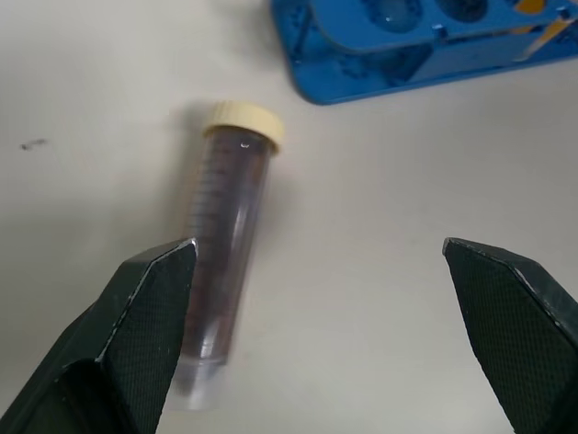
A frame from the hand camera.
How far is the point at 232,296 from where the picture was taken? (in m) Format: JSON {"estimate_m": 0.140}
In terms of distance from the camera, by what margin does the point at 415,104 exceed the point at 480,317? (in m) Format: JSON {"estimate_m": 0.116}
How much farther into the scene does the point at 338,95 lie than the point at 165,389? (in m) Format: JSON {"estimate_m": 0.109}
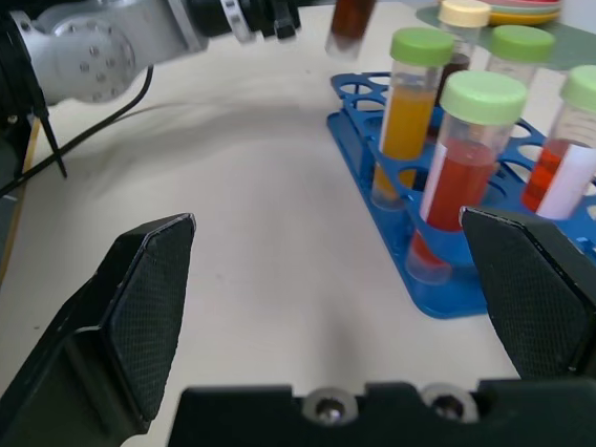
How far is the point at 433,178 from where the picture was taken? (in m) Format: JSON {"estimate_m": 0.204}
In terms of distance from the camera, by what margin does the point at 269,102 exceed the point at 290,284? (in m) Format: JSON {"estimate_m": 0.181}
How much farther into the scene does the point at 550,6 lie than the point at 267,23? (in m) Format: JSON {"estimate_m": 0.365}
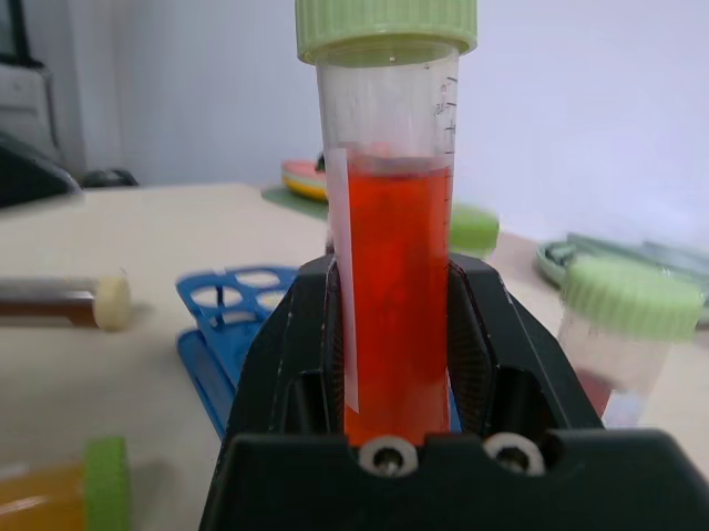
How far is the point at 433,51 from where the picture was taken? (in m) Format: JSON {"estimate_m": 0.073}
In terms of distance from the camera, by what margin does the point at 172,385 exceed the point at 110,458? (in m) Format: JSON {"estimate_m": 0.089}
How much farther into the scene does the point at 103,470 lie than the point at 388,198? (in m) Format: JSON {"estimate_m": 0.065}
